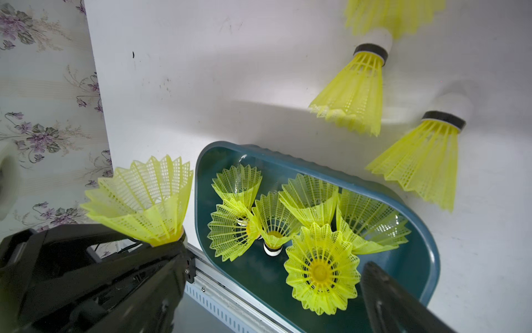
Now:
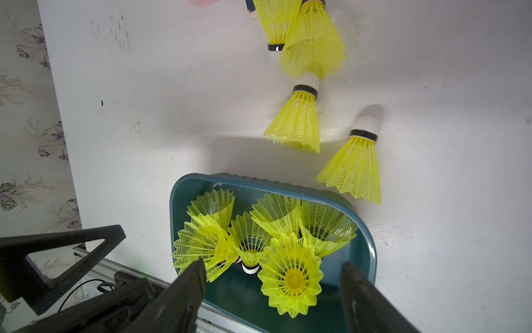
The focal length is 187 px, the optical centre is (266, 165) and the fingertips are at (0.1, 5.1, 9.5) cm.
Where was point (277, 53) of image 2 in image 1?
[342, 1]
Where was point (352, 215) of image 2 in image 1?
[413, 218]
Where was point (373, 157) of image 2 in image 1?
[454, 150]
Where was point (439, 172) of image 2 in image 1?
out of view
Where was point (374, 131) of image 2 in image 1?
[462, 116]
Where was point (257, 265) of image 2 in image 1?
[279, 249]
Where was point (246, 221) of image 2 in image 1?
[270, 201]
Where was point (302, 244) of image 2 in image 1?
[336, 237]
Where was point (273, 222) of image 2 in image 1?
[304, 209]
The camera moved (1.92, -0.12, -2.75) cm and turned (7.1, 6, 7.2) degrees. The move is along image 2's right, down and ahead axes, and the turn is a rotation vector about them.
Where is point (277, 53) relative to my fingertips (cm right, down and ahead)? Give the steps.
Match in image 1: (342, 1)
Lens distortion: small
Without the rotation = (342, 1) rotated by (-7.1, -6, -7.2) degrees = (297, 36)
Shift in x = 297 - 277 = 20 px
Pixels from centre = 297 - 266 = 31 px
Depth = (focal length * move right - pixels from centre * move ahead) / shift = (187 * 1.92 - 31 * (-2.75)) / 20 = (359.04 - (-85.25)) / 20 = 444.29 / 20 = 22.2 cm
Right of the camera ≈ 1.3 cm
Down from the camera ≈ -12.4 cm
From the fingertips = (right, down, depth) - fingertips = (1.3, -12.4, 22.2) - (0.1, 5.1, 9.5) = (1.2, -17.5, 12.7) cm
Between the fingers? no
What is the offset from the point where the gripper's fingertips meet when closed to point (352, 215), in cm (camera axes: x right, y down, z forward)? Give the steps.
Match in image 1: (413, 218)
Lens distortion: small
Without the rotation = (413, 218) rotated by (-7.1, -6, -7.2) degrees = (395, 222)
Shift in x = 395 - 352 = 43 px
Pixels from centre = 395 - 266 = 129 px
Depth = (focal length * move right - pixels from centre * move ahead) / shift = (187 * 1.92 - 129 * (-2.75)) / 43 = (359.04 - (-354.75)) / 43 = 713.79 / 43 = 16.6 cm
Right of the camera ≈ 7.6 cm
Down from the camera ≈ 4.1 cm
From the fingertips = (right, down, depth) - fingertips = (7.6, 4.1, 16.6) - (0.1, 5.1, 9.5) = (7.5, -1.0, 7.1) cm
Between the fingers? no
